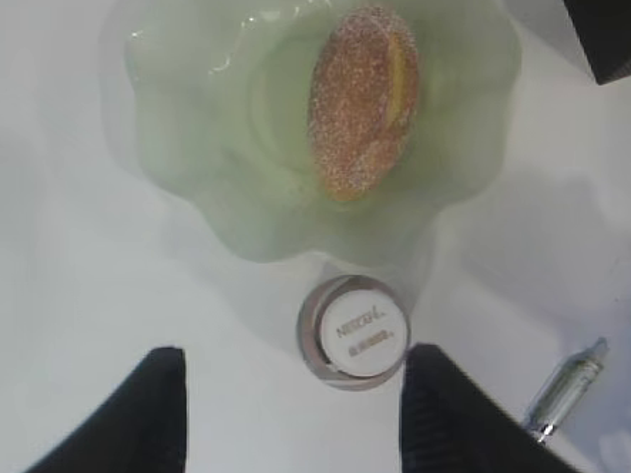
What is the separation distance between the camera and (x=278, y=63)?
0.439 metres

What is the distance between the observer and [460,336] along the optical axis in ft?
1.384

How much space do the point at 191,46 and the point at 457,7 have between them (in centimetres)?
15.7

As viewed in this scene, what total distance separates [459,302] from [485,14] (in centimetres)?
16.6

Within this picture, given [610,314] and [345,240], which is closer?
[345,240]

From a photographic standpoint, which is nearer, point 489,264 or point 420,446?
point 420,446

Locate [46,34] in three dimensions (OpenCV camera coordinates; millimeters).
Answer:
(-175, -131, 446)

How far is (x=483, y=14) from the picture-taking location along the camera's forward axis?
39.5 cm

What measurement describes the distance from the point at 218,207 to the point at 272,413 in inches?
5.00

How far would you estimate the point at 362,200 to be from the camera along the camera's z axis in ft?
1.352

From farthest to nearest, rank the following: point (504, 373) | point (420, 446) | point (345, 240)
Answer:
point (504, 373), point (345, 240), point (420, 446)

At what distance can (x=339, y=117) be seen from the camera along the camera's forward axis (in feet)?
1.230

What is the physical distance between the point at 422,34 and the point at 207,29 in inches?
5.15

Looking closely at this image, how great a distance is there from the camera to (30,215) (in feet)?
1.413

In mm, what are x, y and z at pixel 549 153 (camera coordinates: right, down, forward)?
(142, -51, 437)

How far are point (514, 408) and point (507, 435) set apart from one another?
1.135 feet

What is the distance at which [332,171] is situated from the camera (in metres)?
0.390

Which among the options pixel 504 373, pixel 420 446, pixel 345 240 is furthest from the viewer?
pixel 504 373

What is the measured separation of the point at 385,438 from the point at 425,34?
0.241m

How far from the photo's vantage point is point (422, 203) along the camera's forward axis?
1.278 ft

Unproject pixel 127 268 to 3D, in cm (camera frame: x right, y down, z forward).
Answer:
(-11.6, 2.0, 42.6)

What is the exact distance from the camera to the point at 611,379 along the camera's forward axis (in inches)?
16.49

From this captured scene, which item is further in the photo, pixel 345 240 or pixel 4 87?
pixel 4 87
